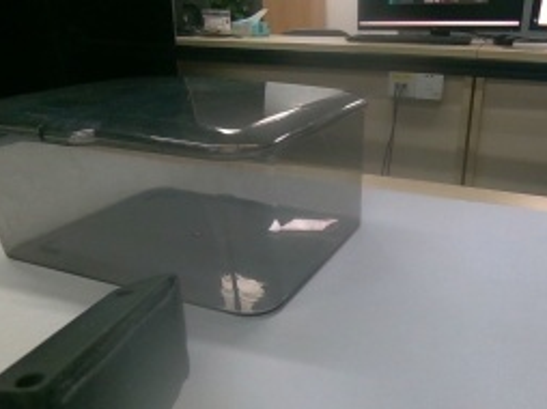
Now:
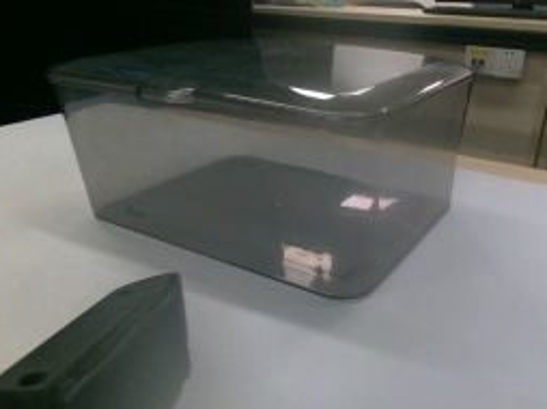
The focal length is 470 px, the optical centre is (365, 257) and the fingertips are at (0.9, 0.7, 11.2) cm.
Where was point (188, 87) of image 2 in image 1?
[88, 128]
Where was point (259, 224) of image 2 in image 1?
[176, 253]
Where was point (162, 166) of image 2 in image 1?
[73, 203]
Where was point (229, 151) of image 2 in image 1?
[146, 185]
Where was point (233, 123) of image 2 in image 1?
[149, 158]
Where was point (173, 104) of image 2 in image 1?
[77, 144]
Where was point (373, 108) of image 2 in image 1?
[267, 140]
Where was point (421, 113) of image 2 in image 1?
[317, 141]
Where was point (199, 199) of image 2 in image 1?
[112, 232]
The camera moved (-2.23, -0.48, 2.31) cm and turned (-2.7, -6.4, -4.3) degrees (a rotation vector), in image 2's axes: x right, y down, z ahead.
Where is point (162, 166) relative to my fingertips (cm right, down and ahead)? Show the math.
Same point in image 1: (73, 203)
Lens distortion: small, but the shift is too small to rely on once the turn is undone
Depth ≈ 27.0 cm
Right of the camera = (x - centre x) × depth / focal length = (162 - 365) × 27.0 / 470 = -11.7 cm
Down from the camera = (y - centre y) × depth / focal length = (166 - 257) × 27.0 / 470 = -5.2 cm
From the fingertips = (right, down, depth) - fingertips = (-11.7, -5.2, 27.0) - (0.9, 0.7, 11.2) = (-12.6, -5.9, 15.8) cm
Between the fingers? no
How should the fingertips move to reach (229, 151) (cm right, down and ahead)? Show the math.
Same point in image 1: (146, 185)
Lens distortion: too large to triangulate
Depth ≈ 23.9 cm
Right of the camera = (x - centre x) × depth / focal length = (229 - 365) × 23.9 / 470 = -6.9 cm
Down from the camera = (y - centre y) × depth / focal length = (151 - 257) × 23.9 / 470 = -5.4 cm
From the fingertips = (right, down, depth) - fingertips = (-6.9, -5.4, 23.9) - (0.9, 0.7, 11.2) = (-7.8, -6.1, 12.7) cm
Between the fingers? no
